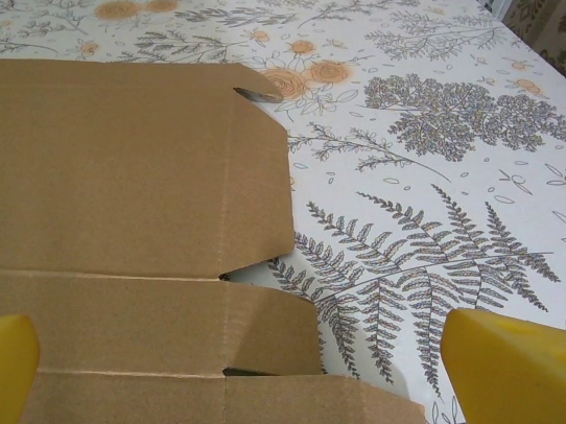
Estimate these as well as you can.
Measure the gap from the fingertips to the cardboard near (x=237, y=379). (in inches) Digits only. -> 2.2
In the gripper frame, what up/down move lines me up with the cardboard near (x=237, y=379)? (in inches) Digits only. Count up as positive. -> -2.0
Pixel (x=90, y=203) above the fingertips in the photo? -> yes
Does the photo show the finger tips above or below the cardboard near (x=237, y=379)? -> above
